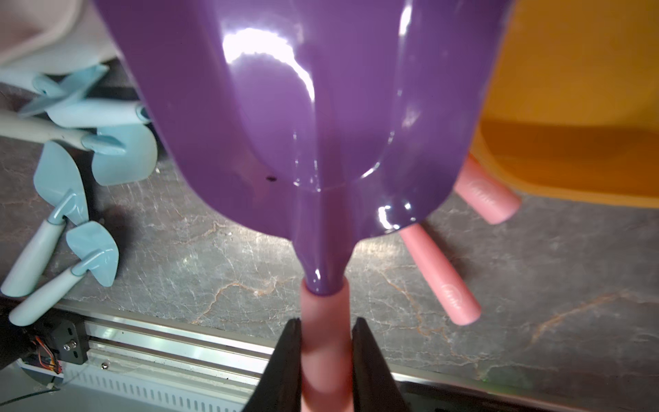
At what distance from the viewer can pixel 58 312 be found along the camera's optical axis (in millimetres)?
307

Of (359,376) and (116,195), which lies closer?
(359,376)

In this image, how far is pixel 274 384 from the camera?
63mm

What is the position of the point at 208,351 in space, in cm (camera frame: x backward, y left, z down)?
(-28.8, 14.5, 17.4)

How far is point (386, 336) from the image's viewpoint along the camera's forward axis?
0.245 metres

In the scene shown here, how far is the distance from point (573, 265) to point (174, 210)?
0.381 m

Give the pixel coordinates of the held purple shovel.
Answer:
(313, 125)

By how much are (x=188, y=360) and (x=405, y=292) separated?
0.287 meters

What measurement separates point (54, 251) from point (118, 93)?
217 millimetres

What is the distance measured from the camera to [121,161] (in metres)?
0.232

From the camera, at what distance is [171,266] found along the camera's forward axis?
26.6cm

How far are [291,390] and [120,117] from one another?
9.71 inches

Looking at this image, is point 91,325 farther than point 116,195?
Yes

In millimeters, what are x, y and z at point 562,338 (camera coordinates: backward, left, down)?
(-217, -222, 120)

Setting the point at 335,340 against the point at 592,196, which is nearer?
the point at 335,340

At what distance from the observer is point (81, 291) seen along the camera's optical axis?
0.975ft

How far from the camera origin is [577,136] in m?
0.171

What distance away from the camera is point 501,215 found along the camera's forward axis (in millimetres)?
162
